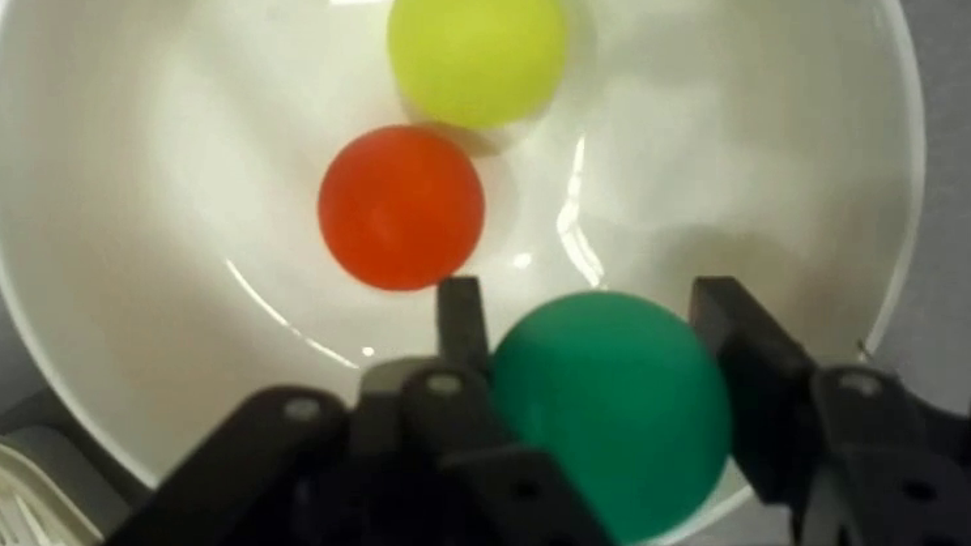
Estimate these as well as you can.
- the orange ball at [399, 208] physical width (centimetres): 4
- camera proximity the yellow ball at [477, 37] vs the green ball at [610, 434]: green ball
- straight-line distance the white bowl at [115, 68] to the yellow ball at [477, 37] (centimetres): 8
